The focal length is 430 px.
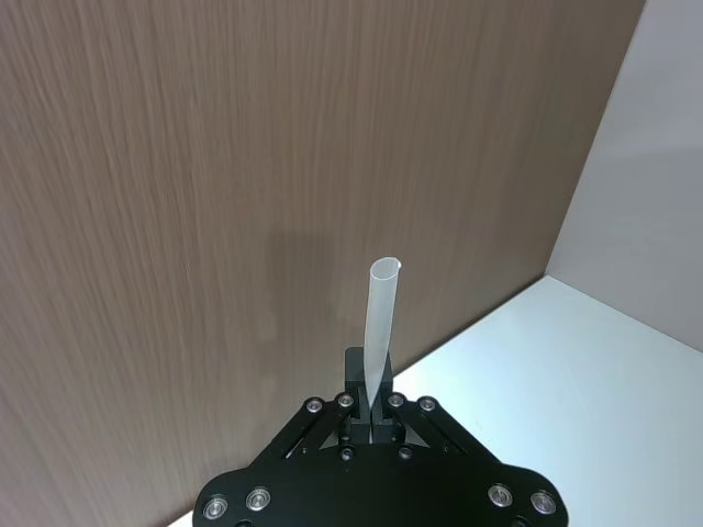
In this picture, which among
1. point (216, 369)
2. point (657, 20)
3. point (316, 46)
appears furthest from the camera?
point (657, 20)

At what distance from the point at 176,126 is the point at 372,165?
0.489 ft

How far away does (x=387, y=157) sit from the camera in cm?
32.6

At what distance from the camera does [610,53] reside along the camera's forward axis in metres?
0.498

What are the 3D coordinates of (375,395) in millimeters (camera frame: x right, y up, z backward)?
(9, -48, -161)

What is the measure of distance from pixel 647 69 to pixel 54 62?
611 mm

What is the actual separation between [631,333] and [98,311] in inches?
26.38

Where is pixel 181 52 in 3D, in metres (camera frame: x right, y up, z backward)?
(-0.078, 0.098, -0.197)

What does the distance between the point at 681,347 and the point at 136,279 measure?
0.694 m

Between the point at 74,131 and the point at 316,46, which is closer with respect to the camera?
the point at 74,131

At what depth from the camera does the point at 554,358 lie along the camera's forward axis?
0.563 metres

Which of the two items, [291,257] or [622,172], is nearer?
[291,257]

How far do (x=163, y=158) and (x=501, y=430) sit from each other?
422 millimetres

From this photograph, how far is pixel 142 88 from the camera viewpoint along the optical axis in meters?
0.193

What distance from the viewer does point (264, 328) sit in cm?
32.4

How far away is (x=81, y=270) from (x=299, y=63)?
158 millimetres

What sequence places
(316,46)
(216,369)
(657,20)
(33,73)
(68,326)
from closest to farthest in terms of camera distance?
(33,73) < (68,326) < (316,46) < (216,369) < (657,20)

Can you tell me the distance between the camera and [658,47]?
503 millimetres

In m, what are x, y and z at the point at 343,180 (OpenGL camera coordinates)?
(-0.005, 0.060, -0.307)

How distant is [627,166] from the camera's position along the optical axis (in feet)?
1.866

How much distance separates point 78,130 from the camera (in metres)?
0.184

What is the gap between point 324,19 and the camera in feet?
0.778

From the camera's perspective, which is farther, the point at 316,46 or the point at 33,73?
the point at 316,46
